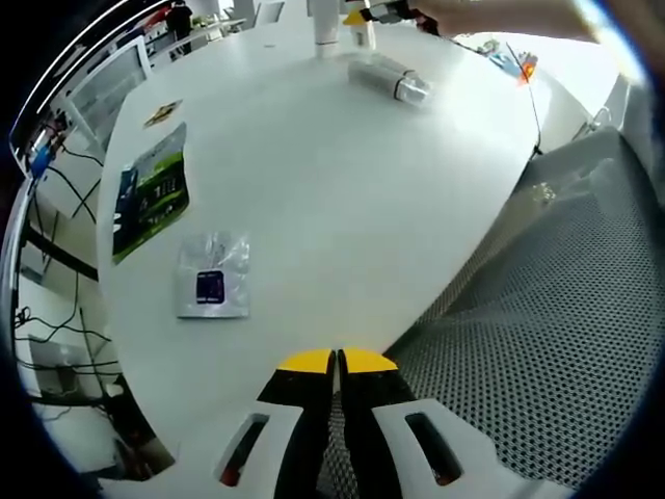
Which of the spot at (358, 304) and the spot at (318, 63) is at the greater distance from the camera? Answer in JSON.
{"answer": "spot at (318, 63)"}
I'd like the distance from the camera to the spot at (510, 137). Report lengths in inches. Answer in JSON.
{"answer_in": 8.4}
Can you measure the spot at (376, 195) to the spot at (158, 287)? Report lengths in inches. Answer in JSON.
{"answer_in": 7.4}
